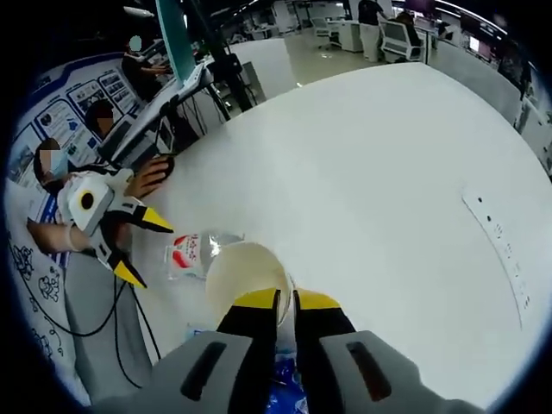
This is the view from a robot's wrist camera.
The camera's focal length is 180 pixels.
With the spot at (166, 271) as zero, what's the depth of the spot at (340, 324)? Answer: -17 centimeters.
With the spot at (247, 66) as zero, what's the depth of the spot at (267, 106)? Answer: -89 centimeters.
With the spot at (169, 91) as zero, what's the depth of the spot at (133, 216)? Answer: -13 centimeters.
